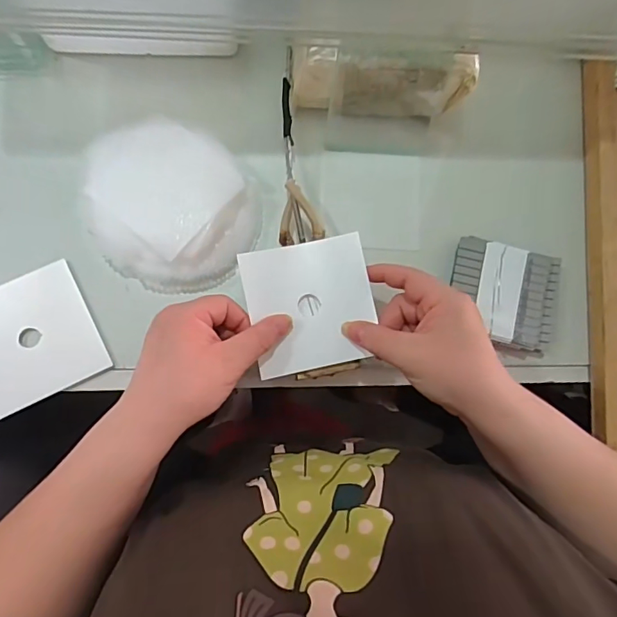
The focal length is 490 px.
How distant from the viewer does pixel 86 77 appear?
434mm

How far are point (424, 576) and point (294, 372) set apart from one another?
16.7cm

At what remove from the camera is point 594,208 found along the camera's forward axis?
1.480 feet

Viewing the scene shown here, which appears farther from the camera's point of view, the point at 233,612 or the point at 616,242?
the point at 616,242

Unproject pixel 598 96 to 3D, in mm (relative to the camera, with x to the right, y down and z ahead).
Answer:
(276, -202, 464)

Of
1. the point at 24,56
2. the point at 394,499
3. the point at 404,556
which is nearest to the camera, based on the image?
the point at 404,556

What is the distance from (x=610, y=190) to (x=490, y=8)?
9.12 inches

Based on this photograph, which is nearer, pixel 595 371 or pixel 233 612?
pixel 233 612

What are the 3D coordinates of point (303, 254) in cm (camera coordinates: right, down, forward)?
(-0.4, -4.1, 37.5)

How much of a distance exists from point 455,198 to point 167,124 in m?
0.259

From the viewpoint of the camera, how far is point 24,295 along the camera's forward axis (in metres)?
0.397

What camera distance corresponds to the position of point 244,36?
17.14 inches

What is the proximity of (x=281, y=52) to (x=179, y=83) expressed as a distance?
96mm

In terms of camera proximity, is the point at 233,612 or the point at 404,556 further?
the point at 404,556

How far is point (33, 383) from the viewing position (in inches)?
15.36

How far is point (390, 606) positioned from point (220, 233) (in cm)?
28.7

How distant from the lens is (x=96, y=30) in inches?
14.66

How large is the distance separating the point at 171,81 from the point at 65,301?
0.218m

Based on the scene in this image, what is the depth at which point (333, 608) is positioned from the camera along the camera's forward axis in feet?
0.774

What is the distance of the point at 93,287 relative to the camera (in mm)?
406

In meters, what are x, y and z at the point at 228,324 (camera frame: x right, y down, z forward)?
(-0.059, 0.012, 0.358)

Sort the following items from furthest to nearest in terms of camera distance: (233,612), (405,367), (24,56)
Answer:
(24,56) → (405,367) → (233,612)

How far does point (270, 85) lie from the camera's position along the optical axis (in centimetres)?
43.6
